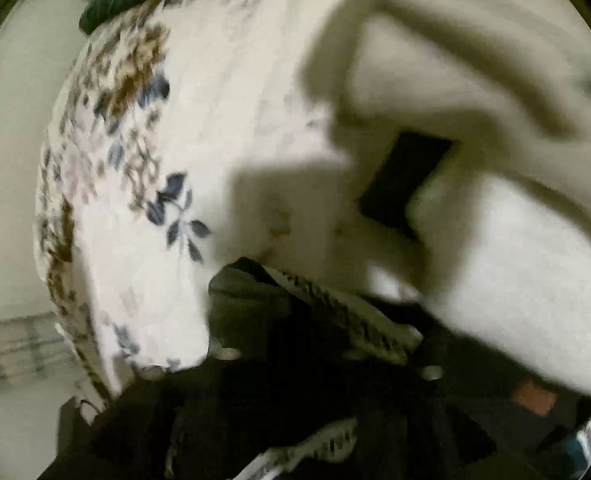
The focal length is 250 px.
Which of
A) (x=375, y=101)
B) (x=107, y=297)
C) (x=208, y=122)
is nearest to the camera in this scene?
(x=375, y=101)

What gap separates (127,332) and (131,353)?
0.030 metres

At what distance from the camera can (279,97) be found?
0.153 meters

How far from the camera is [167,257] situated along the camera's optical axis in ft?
0.636

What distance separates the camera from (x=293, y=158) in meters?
0.151

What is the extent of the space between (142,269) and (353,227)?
0.653ft

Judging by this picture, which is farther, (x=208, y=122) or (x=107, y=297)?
(x=107, y=297)

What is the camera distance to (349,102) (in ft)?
0.441

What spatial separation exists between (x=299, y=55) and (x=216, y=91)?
7.5cm

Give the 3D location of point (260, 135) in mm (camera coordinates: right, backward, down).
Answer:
(-24, -159, -72)

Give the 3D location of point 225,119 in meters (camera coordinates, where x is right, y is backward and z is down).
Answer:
(-0.054, -0.169, -0.093)

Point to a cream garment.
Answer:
[512,232]

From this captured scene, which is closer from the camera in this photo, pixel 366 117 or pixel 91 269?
pixel 366 117

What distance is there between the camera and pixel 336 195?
142 millimetres

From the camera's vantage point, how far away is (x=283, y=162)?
0.153 metres

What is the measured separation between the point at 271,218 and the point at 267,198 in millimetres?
13

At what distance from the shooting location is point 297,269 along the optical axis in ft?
0.502

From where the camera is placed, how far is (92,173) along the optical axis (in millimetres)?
253
